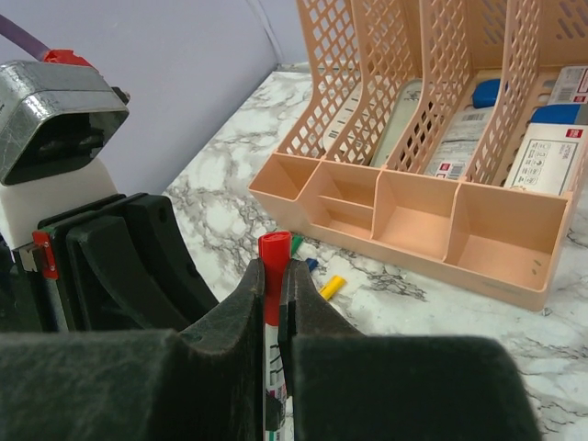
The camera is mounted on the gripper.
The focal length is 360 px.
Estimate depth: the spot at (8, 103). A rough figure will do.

12 centimeters.

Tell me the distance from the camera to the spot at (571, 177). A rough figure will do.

33 centimeters.

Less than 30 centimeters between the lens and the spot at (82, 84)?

Yes.

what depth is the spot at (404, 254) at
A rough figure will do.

36 centimeters.

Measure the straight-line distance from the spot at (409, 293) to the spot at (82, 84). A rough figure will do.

34 centimeters.

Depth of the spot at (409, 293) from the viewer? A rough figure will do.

38 centimeters.

